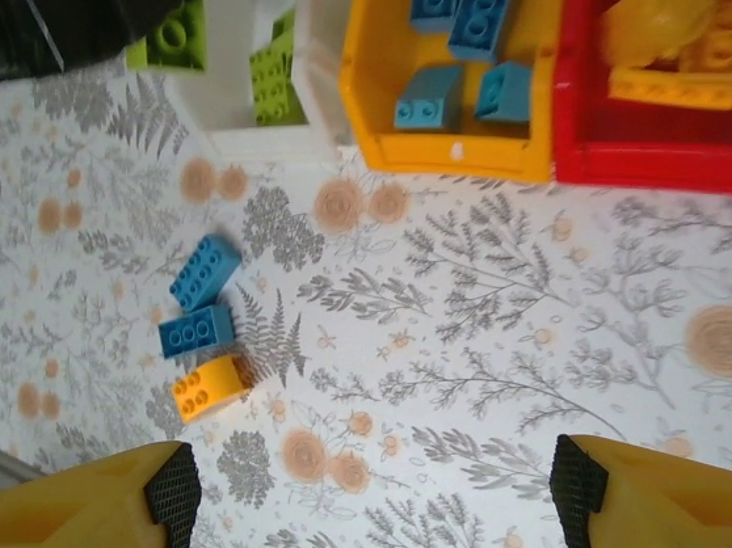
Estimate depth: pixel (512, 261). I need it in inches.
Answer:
13.0 inches
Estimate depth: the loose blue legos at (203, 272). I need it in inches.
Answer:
16.6 inches
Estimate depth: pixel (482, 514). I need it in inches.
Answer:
13.2 inches
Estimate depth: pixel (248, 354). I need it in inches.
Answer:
16.7 inches
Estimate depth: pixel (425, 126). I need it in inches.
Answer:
12.4 inches
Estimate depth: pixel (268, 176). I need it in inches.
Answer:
16.4 inches
